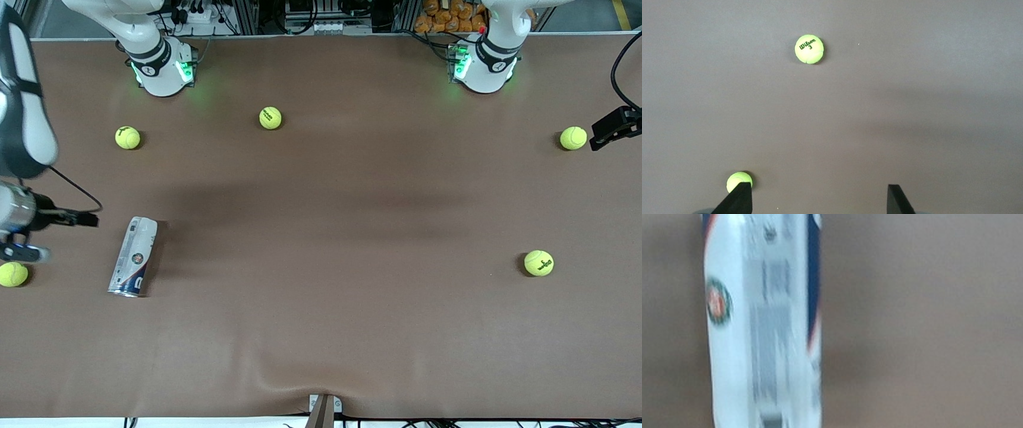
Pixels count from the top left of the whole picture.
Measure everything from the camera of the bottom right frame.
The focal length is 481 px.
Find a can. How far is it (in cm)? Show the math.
Pixel: (760, 298)
Endpoints: (705, 302), (818, 301)
Size in pixels = sqrt((818 - 705)^2 + (302 - 301)^2) = 113 px
Actual size: about 6.7 cm
Distance = focal length * actual size / size in pixels = 481 * 6.7 / 113 = 28.5 cm
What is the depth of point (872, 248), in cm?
33.2
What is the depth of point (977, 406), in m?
0.37
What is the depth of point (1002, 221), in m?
0.33
